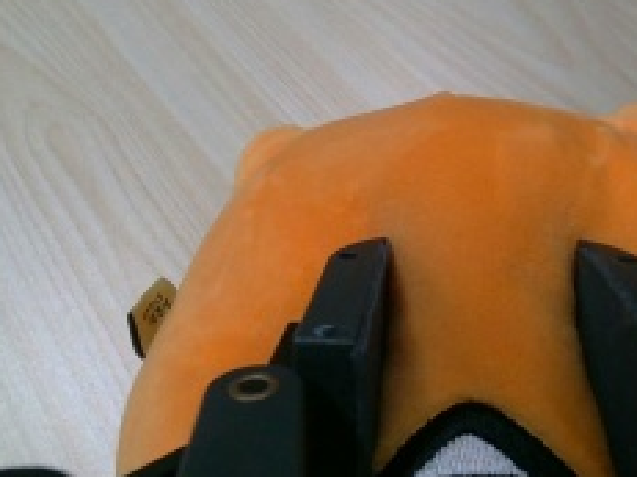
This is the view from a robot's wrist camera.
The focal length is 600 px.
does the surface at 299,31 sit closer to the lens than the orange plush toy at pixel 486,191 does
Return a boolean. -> False
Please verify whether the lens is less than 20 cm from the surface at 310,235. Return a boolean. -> True
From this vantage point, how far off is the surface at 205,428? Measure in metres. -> 0.064
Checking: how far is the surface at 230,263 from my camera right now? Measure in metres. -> 0.116
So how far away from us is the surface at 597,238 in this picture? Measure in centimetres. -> 10.6
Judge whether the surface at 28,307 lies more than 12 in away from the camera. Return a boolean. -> False
